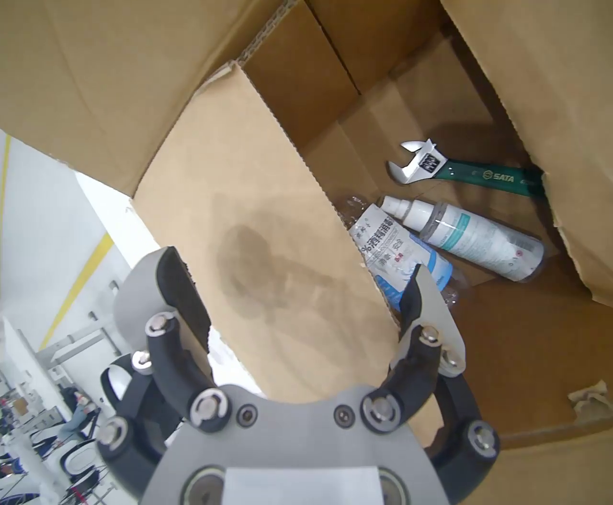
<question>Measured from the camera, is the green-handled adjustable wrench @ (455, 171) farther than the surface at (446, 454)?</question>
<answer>Yep.</answer>
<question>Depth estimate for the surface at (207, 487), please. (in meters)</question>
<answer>0.049m, roughly.</answer>
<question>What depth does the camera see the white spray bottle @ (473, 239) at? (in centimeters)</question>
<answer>Its depth is about 18.6cm.</answer>
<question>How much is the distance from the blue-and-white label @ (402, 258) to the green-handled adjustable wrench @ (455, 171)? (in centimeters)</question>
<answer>approx 9.9cm</answer>
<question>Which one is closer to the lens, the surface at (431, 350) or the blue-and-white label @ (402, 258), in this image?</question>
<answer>Pretty sure it's the surface at (431, 350).</answer>
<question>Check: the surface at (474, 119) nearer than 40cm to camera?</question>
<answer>Yep.</answer>
